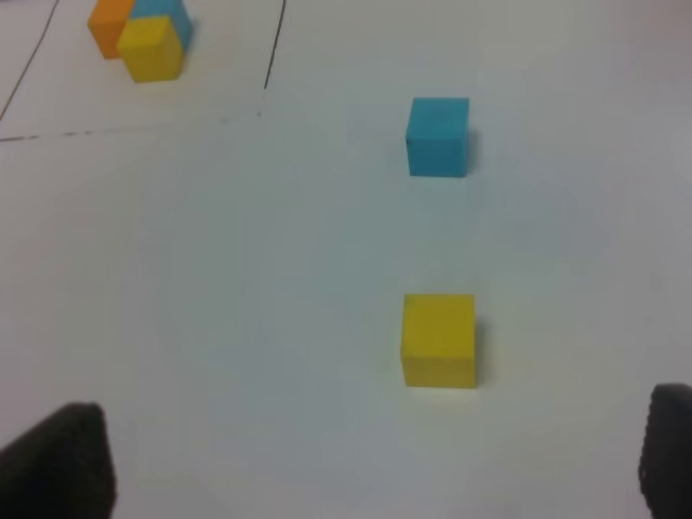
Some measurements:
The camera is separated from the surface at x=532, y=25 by 55.7 cm.
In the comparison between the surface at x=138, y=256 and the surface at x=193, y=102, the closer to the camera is the surface at x=138, y=256.
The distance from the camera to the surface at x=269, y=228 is 47.2 cm.
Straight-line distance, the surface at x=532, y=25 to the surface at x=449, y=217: 21.9 cm.
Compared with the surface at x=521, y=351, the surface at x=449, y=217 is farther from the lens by 6.9 cm.
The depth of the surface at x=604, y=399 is 35.5 cm.
